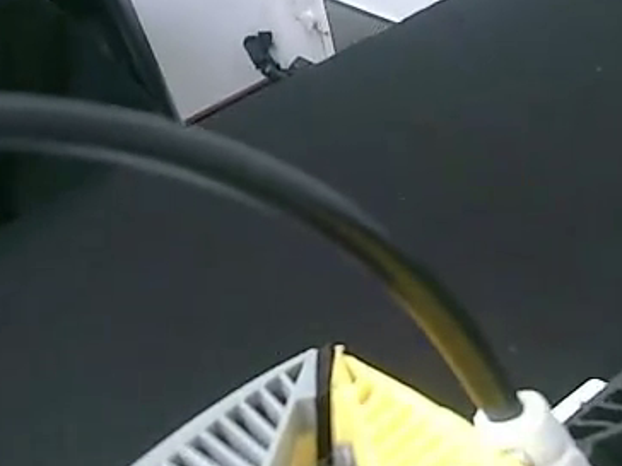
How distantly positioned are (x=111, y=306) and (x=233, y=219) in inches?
3.09

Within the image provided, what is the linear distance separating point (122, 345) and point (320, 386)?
271 millimetres

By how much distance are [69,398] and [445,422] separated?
28.5 centimetres

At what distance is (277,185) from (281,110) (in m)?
0.43

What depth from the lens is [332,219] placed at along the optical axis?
0.09m

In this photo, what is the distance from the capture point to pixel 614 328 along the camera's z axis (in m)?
0.31

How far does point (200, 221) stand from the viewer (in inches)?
17.18

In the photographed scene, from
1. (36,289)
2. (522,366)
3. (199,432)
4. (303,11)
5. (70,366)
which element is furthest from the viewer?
(303,11)

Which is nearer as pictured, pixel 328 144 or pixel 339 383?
pixel 339 383

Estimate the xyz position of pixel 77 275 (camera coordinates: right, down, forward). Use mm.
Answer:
(-124, 23, 427)

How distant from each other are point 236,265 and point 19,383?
114mm

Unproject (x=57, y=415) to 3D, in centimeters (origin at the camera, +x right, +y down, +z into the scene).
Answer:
(-11.1, 8.0, 35.1)

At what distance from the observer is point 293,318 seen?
1.177 feet

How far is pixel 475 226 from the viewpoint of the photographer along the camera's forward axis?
1.229 feet

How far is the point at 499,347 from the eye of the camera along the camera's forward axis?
12.34 inches

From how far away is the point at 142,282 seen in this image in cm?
40.8

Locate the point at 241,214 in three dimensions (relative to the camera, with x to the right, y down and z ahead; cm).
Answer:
(-3.8, -1.0, 43.2)

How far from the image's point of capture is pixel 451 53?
510mm

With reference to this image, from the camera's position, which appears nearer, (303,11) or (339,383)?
(339,383)

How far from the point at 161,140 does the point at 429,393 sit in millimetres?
241

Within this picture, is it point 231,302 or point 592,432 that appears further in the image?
point 231,302

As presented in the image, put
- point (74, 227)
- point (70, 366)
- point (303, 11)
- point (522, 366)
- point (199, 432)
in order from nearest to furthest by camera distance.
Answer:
point (199, 432) → point (522, 366) → point (70, 366) → point (74, 227) → point (303, 11)

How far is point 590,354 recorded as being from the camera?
29.9 centimetres
